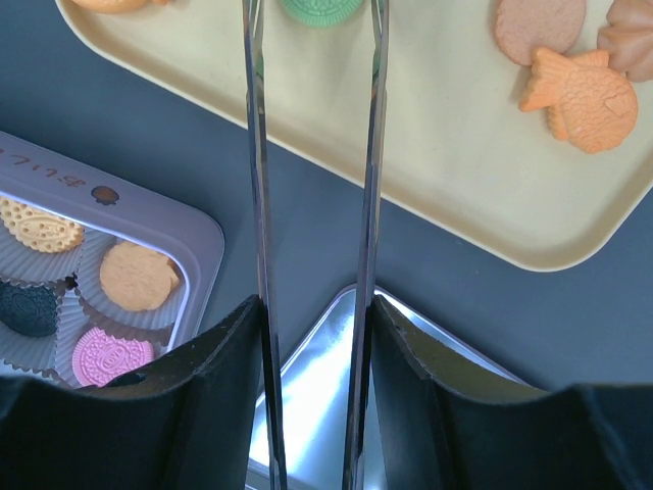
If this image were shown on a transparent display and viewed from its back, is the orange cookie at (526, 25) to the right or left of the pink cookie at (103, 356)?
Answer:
left
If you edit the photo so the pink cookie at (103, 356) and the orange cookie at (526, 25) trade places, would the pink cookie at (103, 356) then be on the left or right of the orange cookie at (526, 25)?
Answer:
right
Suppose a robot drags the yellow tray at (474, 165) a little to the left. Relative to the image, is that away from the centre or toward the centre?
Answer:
toward the centre
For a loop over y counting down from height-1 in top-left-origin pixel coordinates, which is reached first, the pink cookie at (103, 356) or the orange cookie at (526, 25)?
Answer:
the pink cookie
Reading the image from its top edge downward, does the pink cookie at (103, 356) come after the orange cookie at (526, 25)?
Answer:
yes
